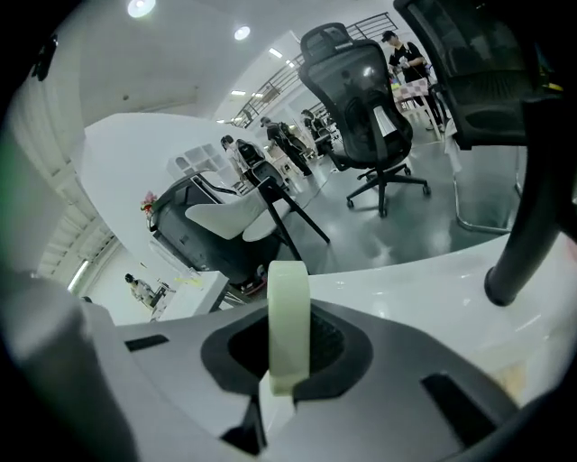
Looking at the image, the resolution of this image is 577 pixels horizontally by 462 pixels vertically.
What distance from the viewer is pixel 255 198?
616mm

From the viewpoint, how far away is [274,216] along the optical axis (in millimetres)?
685

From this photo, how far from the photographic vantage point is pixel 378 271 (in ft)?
0.548

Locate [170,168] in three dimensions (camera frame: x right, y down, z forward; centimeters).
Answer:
(-200.9, -104.8, 168.6)

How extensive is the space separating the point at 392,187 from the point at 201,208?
1.373 m

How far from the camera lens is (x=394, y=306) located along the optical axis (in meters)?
0.126

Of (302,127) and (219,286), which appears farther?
(302,127)

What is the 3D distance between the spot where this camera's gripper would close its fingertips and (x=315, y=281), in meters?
0.132

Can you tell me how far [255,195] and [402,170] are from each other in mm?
1315

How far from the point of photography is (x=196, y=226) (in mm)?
834

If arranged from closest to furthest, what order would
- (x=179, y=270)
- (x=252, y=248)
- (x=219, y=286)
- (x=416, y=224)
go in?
(x=219, y=286)
(x=179, y=270)
(x=416, y=224)
(x=252, y=248)

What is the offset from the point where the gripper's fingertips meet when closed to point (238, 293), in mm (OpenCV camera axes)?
(-232, 224, 446)

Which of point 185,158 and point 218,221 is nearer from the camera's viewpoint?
point 218,221

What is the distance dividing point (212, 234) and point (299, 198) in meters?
1.548

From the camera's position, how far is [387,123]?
0.517 m

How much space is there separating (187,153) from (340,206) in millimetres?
2616

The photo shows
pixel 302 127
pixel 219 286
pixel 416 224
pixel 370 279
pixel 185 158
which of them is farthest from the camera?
pixel 302 127

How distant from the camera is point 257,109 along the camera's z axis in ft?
14.353

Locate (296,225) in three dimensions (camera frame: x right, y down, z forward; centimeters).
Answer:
(4.6, -7.4, 156.0)

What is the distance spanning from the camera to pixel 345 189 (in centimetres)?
147.3

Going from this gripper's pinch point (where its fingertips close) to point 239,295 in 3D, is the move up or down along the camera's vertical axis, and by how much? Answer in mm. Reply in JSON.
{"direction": "down", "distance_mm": 233}

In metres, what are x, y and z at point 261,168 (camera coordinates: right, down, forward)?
(-0.429, -0.896, 1.798)

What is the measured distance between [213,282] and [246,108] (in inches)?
272.47

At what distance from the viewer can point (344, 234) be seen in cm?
97.6

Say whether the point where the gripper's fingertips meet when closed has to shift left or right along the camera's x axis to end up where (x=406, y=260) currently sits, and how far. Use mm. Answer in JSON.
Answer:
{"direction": "right", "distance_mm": 586}

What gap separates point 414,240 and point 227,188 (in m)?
1.454

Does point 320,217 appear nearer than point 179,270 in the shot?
No
